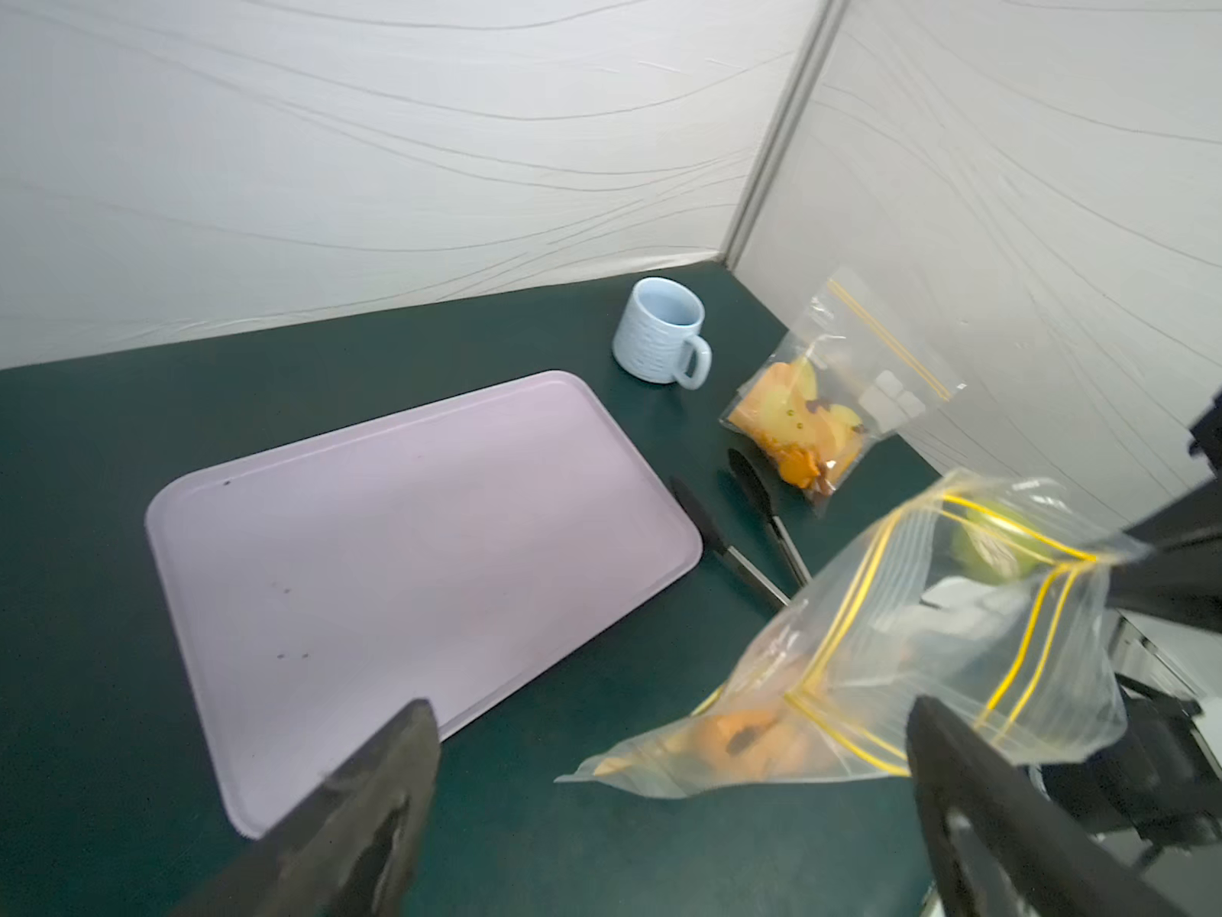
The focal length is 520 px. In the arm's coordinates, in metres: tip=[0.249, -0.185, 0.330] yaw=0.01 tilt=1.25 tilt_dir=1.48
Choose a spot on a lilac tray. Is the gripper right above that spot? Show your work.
Lilac tray: pixel (398, 558)
Where the gripper would land: (512, 900)
Error right in the picture ≈ -0.132 m
Error up in the picture ≈ 0.196 m
Picture right, in the arm's axes = (cos(yaw), sin(yaw)) = (cos(0.01), sin(0.01)) = (1.000, 0.010)
Picture up, in the arm's axes = (-sin(yaw), cos(yaw)) = (-0.010, 1.000)
Move = error right × picture right + error up × picture up = -0.132 × (1.000, 0.010) + 0.196 × (-0.010, 1.000) = (-0.134, 0.195) m
Target = tip + move = (0.249, -0.185) + (-0.134, 0.195) = (0.115, 0.010) m
Length of the move = √((-0.134)² + 0.195²) = 0.237 m
Lined up (within 0.02 m)? 0.237 ≥ 0.02, so no
